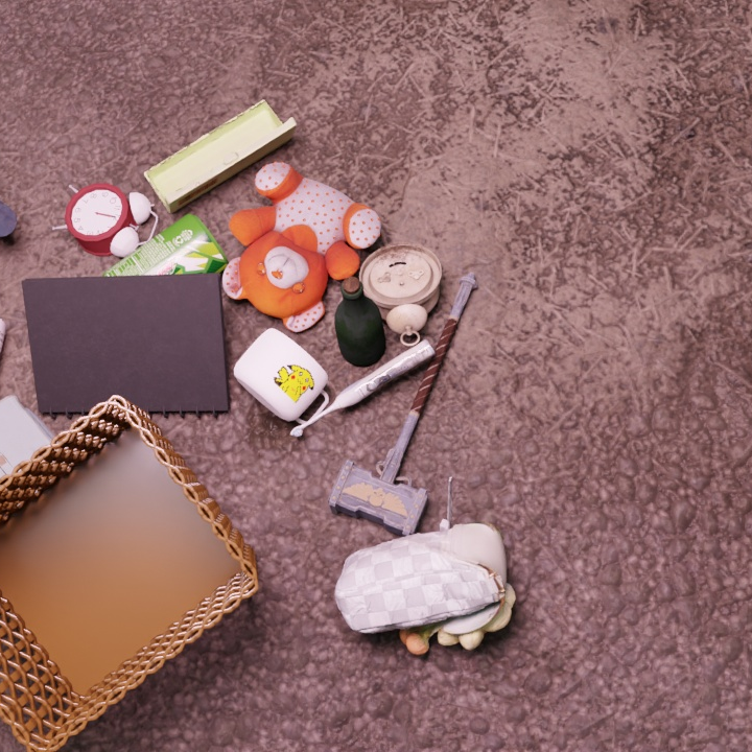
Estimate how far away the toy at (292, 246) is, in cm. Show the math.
Edges: (327, 185), (259, 311)
True size ≈ 16.9 cm
Size in pixels = sqrt((327 - 259)^2 + (311 - 185)^2) = 143 px
Focal length ≈ 960 px
Depth = focal length * true size / size in pixels = 960 * 16.9 / 143 = 113.5 cm
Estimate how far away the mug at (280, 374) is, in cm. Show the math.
Edges: (249, 345), (313, 402)
True size ≈ 9.7 cm
Size in pixels = sqrt((313 - 249)^2 + (402 - 345)^2) = 86 px
Depth = focal length * true size / size in pixels = 960 * 9.7 / 86 = 108.3 cm
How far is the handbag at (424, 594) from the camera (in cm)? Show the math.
Edges: (335, 589), (513, 589)
True size ≈ 18.1 cm
Size in pixels = 513 - 335 = 178 px
Depth = focal length * true size / size in pixels = 960 * 18.1 / 178 = 97.6 cm
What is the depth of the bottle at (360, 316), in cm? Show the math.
Edges: (350, 276), (367, 367)
True size ≈ 10.0 cm
Size in pixels = sqrt((367 - 350)^2 + (367 - 276)^2) = 93 px
Depth = focal length * true size / size in pixels = 960 * 10.0 / 93 = 103.2 cm
